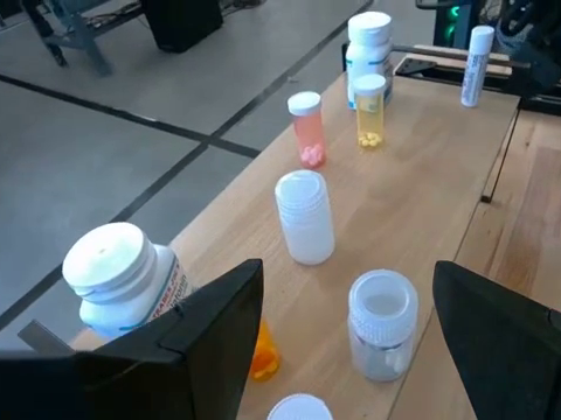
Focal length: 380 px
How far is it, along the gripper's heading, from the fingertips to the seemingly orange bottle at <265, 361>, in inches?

2.9 in

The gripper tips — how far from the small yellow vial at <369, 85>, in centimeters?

24.1 cm

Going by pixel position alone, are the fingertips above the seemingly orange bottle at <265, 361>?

Yes

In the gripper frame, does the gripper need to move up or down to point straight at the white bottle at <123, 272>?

Down

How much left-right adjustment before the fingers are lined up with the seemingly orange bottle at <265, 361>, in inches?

1.6 in to the left

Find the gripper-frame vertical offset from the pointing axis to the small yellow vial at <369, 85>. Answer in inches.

1.9 in up

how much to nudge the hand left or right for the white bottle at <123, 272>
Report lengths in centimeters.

10.2 cm to the left

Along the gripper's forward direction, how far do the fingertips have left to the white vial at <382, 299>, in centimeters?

5.0 cm

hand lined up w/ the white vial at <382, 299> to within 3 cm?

No

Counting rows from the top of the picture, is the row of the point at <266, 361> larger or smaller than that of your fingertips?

Larger

